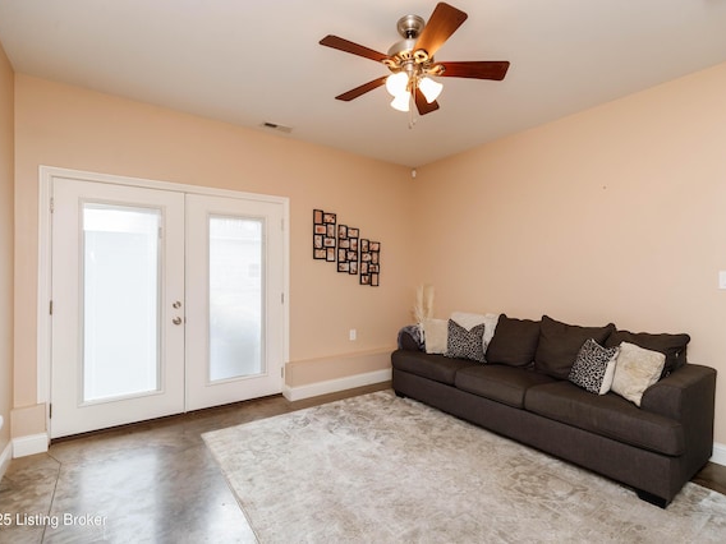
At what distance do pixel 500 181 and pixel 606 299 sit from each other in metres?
1.61

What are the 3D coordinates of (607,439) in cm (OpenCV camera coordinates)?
(152, 104, 232)

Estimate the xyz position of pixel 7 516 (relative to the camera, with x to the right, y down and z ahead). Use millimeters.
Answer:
(-1915, 1319, 2110)

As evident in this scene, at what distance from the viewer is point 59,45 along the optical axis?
8.41 ft

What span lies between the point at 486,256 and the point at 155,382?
3.54 metres

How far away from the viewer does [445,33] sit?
71.1 inches

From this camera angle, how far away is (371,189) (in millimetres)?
4843

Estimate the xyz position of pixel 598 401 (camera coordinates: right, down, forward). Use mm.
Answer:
(1532, 841, 2418)

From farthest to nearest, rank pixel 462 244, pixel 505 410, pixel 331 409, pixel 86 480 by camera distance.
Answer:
pixel 462 244 → pixel 331 409 → pixel 505 410 → pixel 86 480

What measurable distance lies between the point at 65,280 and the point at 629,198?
4.57 metres

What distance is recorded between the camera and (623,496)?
7.16 feet

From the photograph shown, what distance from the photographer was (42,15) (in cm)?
228

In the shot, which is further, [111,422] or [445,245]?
[445,245]

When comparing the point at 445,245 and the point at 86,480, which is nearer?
the point at 86,480

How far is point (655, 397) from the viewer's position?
7.29 feet

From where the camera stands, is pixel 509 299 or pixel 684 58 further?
pixel 509 299

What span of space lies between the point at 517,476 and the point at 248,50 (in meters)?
3.31

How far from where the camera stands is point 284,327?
4158 millimetres

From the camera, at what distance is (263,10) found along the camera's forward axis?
2.19 metres

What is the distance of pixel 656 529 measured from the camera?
189cm

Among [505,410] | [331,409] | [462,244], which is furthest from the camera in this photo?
[462,244]

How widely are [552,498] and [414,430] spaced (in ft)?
3.87

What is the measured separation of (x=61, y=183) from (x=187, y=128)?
1.11 meters
